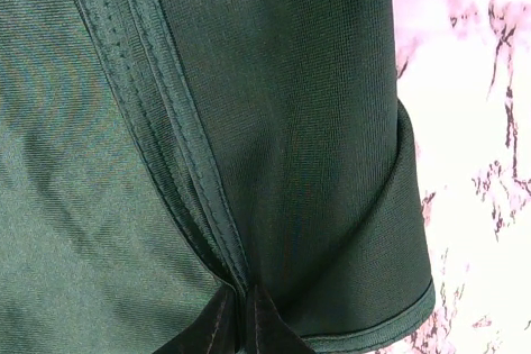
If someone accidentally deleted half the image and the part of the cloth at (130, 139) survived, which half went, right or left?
right
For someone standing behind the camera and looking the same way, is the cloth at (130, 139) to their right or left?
left
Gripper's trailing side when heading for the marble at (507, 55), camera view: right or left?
left
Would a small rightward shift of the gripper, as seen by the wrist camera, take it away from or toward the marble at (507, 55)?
toward
